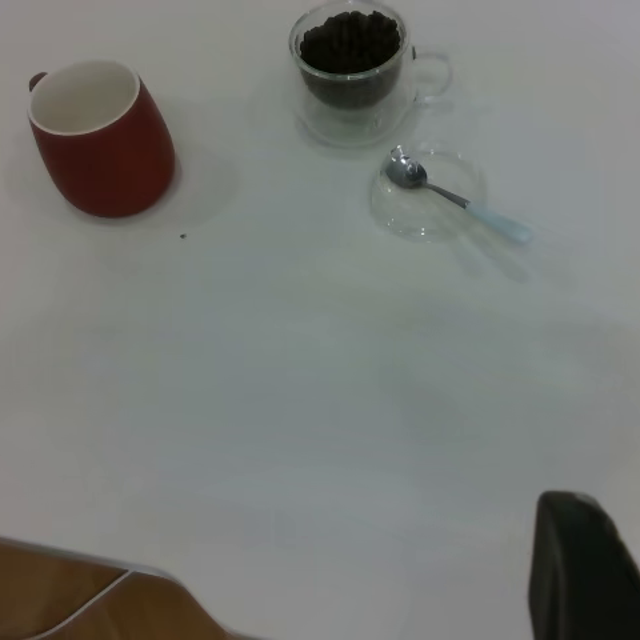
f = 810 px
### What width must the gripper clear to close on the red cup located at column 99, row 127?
86 millimetres

